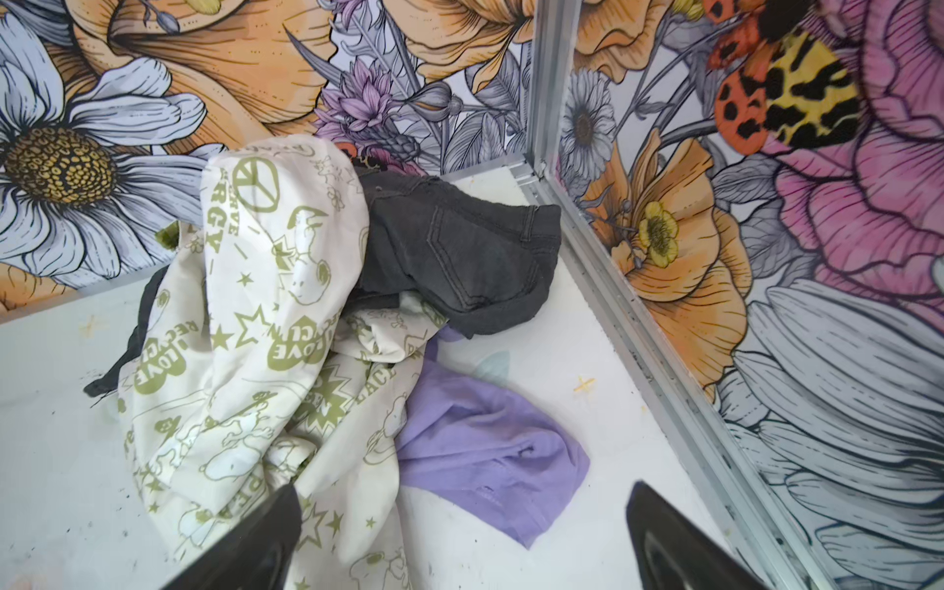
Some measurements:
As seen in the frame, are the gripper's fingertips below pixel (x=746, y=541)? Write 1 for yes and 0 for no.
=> 0
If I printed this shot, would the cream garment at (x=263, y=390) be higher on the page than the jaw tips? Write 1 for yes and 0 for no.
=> 1
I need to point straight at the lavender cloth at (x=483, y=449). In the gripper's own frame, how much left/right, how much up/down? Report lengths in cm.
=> 1.9 centimeters right and 12.6 centimeters down
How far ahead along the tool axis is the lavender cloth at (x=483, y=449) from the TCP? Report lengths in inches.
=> 5.1 inches
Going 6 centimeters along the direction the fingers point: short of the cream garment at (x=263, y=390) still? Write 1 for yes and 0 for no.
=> 1
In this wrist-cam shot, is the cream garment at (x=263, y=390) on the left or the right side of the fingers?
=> left
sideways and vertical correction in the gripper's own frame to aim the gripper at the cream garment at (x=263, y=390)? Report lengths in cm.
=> 11.3 centimeters left and 3.6 centimeters down
